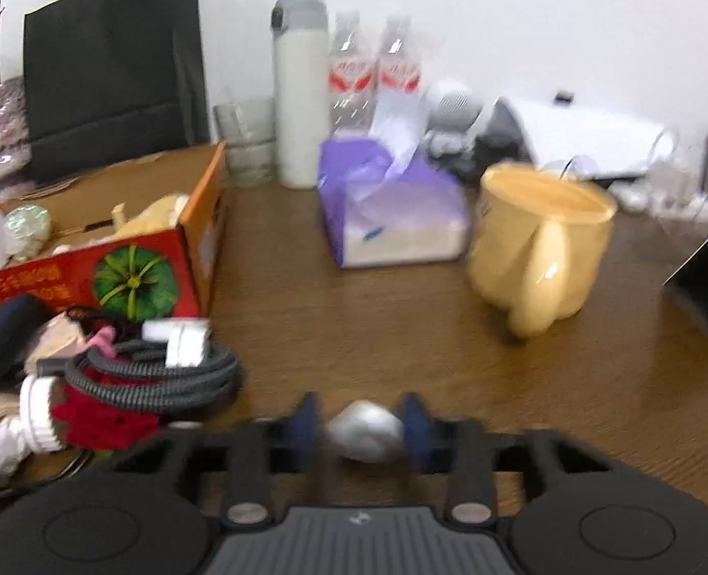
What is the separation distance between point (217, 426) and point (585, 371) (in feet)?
0.664

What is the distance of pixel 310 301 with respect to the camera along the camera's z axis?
248mm

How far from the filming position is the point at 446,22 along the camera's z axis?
44.7 centimetres

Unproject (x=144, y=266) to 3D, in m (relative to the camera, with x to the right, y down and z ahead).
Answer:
(-0.120, -0.013, 0.195)

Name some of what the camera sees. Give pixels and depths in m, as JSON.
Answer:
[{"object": "brown desk", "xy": [360, 310], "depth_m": 0.240}, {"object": "small white plug", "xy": [365, 430], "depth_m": 0.122}]

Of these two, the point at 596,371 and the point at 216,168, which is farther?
the point at 216,168

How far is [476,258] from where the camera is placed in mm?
251

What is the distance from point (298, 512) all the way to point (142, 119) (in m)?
0.474

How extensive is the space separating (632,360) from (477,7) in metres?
0.522

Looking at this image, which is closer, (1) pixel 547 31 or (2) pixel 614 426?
(2) pixel 614 426

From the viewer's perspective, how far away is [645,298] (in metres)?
0.249

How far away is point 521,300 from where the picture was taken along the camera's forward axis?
18.4 cm

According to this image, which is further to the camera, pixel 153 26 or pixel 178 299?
pixel 153 26

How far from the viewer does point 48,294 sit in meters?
0.186

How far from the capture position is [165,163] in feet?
1.198

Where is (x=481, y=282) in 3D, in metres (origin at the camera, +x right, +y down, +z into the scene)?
(0.086, -0.004, 0.248)

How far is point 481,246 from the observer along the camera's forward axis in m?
0.241

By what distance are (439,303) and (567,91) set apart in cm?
53.6
